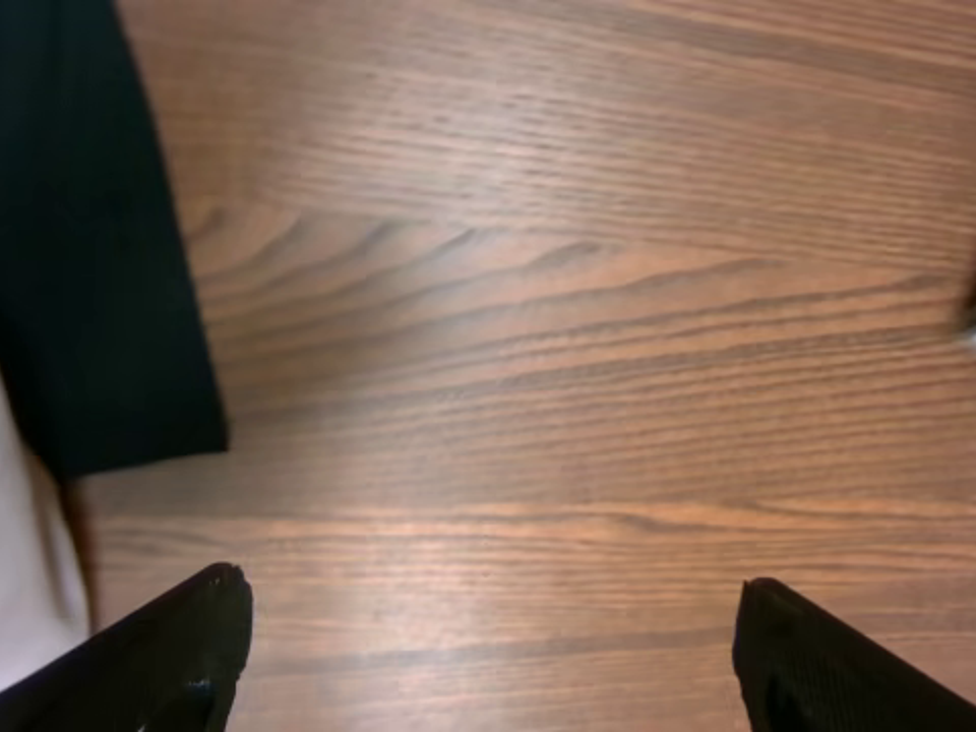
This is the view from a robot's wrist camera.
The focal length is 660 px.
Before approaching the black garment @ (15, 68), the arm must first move 14.5 centimeters to the left and 6.7 centimeters up.
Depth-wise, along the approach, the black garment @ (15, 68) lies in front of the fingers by 14.5 centimeters.
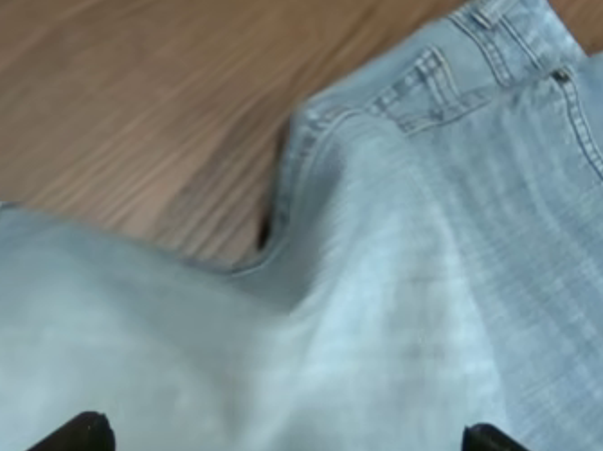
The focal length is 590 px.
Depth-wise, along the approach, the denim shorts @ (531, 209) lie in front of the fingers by 21.8 centimeters.
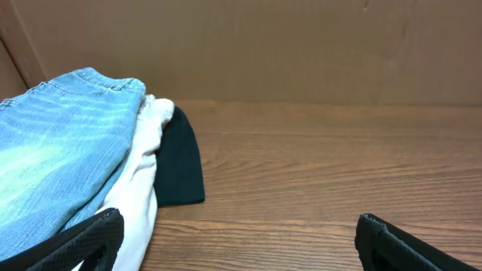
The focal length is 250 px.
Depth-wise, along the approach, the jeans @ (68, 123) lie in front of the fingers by 25.8 centimeters.
